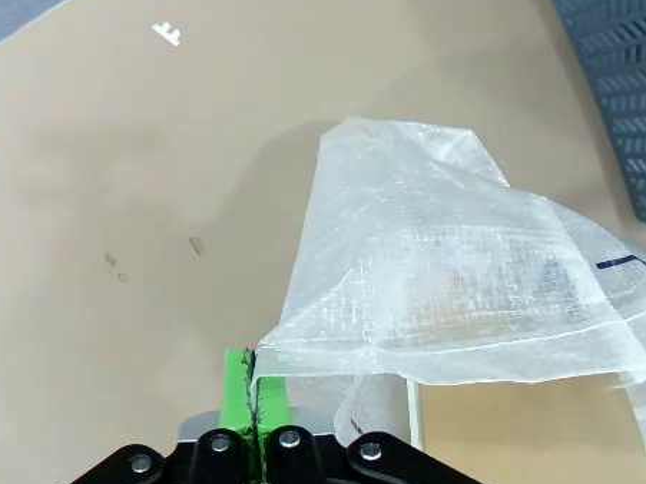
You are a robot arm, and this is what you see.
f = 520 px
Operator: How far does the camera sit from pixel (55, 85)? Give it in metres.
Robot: 0.298 m
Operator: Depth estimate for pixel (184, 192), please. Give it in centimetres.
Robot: 32.4 cm
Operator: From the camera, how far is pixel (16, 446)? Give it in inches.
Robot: 12.9 in
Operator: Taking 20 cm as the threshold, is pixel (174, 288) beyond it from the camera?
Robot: yes
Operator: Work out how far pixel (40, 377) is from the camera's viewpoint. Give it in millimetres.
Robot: 324 mm
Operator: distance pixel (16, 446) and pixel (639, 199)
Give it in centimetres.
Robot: 52.4 cm
